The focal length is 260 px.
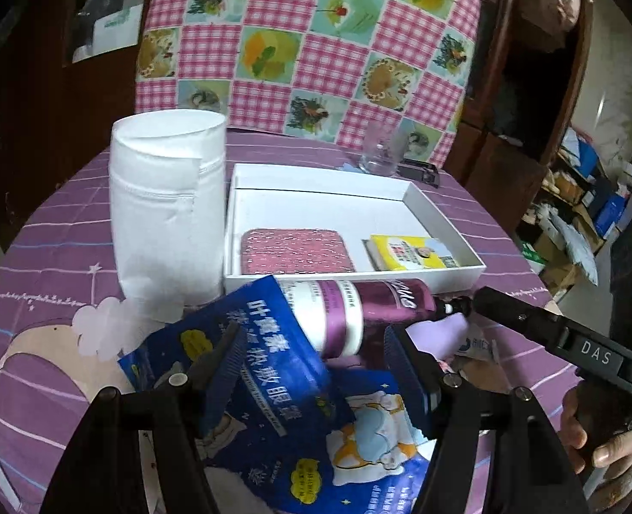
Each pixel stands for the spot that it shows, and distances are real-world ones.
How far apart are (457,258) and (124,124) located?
1.181 feet

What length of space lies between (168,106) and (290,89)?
273mm

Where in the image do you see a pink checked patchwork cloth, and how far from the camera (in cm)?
(317,45), 37.9 cm

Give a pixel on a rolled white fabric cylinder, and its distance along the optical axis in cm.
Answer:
(167, 212), 13.5 cm

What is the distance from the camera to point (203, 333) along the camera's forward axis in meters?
0.14

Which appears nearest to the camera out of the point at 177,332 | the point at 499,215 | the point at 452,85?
the point at 177,332

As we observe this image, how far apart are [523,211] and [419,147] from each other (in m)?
0.56

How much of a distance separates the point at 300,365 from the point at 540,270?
4.338ft

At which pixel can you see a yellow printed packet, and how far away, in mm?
(411, 252), 267 mm

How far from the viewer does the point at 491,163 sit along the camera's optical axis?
60.6 cm

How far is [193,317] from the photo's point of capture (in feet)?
0.46

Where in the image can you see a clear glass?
(381, 152)

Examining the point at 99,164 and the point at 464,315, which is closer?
the point at 464,315

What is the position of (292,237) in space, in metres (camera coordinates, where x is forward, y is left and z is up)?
(0.255, 0.023, 0.019)

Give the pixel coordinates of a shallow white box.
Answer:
(330, 211)

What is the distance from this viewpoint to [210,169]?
0.14 meters

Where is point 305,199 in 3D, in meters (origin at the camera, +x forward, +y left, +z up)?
(0.348, 0.014, 0.078)

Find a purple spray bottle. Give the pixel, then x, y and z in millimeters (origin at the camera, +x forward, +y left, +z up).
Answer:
(364,310), at (165, -31, -34)

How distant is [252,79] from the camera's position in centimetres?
43.2

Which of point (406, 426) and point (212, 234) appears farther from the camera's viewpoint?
point (212, 234)

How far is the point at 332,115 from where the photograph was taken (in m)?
0.51

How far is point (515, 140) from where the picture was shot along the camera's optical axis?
533mm

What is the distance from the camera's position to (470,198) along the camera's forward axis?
51.0cm
